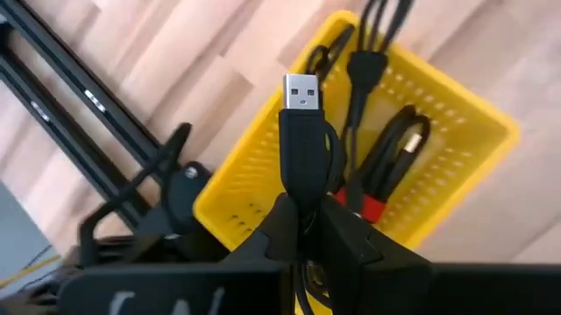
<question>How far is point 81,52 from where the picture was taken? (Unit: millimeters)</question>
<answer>303 millimeters</answer>
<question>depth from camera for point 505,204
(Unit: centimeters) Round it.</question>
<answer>20 centimeters</answer>
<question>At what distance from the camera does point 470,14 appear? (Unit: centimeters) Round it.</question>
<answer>20 centimeters</answer>
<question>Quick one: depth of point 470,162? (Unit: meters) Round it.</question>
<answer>0.15 meters</answer>
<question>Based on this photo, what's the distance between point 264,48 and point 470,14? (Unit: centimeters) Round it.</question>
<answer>16 centimeters</answer>
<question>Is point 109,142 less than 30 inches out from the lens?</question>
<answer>Yes</answer>
